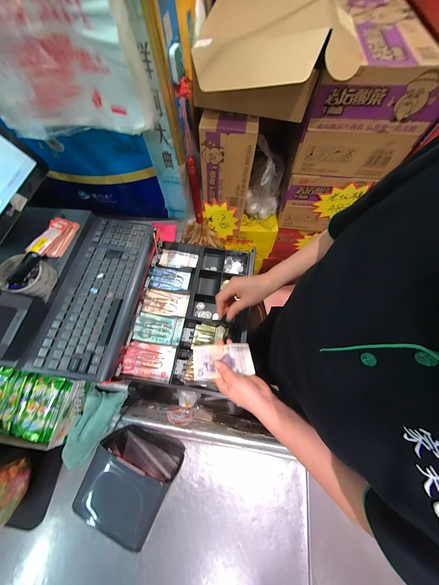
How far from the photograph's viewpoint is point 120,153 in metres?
0.499

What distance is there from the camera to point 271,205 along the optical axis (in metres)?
0.718

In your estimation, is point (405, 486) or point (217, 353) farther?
point (217, 353)

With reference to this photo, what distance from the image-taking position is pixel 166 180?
55.3cm

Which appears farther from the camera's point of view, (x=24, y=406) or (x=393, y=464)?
(x=24, y=406)

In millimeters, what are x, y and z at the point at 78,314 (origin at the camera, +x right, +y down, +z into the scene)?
(-304, 47, 412)

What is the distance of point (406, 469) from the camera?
155 mm

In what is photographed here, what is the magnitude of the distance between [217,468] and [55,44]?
846mm

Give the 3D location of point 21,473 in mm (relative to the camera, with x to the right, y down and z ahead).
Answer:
(-389, 357, 375)

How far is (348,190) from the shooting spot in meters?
0.568

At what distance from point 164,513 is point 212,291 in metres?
0.490

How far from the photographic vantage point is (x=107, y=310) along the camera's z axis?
1.388ft

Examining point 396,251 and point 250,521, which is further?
point 250,521

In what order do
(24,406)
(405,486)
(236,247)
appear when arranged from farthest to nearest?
1. (236,247)
2. (24,406)
3. (405,486)

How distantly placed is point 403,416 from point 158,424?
0.451 m

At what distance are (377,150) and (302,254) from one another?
0.368 metres

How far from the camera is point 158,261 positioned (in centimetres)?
57.3

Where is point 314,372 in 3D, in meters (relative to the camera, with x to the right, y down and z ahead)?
(0.111, 0.094, 0.222)

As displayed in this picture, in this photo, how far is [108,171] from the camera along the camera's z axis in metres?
0.546

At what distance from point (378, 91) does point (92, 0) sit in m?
0.504

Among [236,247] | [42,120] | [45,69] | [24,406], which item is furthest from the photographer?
[236,247]

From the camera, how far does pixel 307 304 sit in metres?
0.260

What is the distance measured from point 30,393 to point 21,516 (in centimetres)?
23.8
